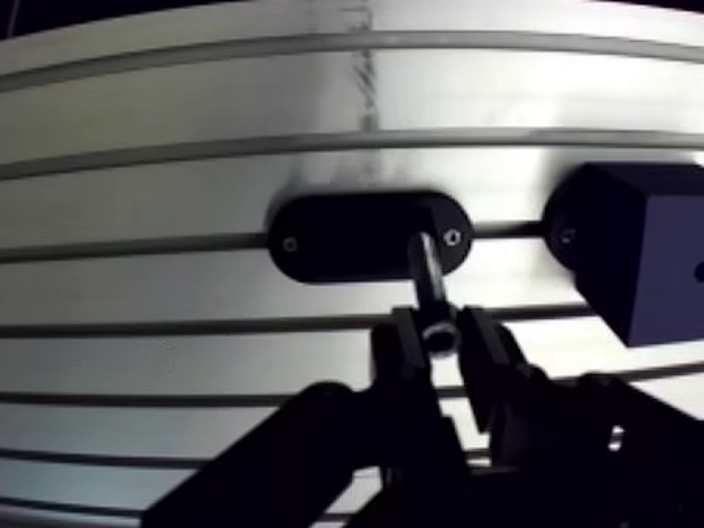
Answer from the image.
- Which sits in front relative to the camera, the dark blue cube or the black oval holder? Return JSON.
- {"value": "dark blue cube"}
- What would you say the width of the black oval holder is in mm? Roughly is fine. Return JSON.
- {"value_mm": 44}
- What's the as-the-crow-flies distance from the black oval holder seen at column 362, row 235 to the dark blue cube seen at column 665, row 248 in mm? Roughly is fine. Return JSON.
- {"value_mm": 146}
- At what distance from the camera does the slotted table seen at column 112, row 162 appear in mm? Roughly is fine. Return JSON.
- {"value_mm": 304}
